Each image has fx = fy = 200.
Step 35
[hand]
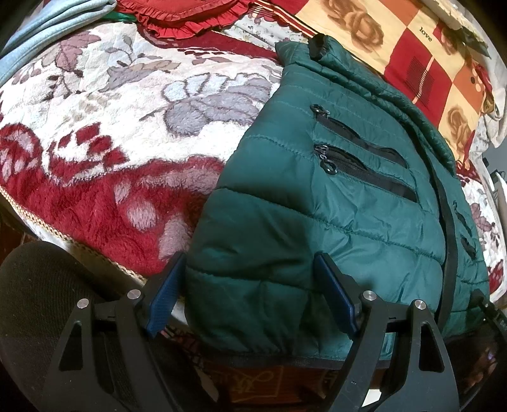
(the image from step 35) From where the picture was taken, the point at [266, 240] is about 9.6 centimeters away.
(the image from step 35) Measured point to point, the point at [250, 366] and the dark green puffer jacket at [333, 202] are 10.6 centimeters apart.
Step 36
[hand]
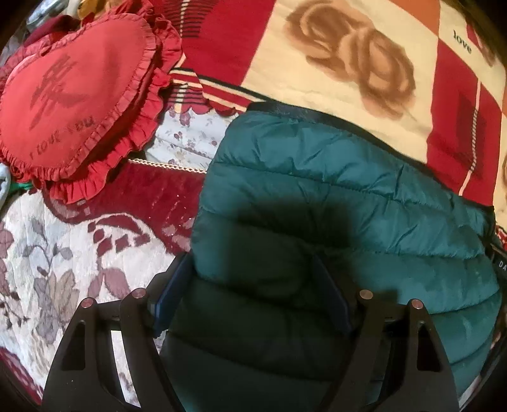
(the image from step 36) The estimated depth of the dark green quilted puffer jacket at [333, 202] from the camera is 12.1 centimeters.
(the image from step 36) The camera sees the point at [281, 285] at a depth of 10.9 centimeters.
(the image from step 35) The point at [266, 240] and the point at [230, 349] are 6.0 centimeters apart.
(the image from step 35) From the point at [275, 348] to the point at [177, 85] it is 25.4 centimeters.
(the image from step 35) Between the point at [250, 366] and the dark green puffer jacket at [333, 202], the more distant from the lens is the dark green puffer jacket at [333, 202].
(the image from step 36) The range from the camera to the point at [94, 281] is 16.3 centimeters.
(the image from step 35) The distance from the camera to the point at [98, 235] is 11.0 centimeters.
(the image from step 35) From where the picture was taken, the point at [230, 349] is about 7.9 centimeters away.
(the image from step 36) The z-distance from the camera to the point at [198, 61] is 20.1 centimeters.
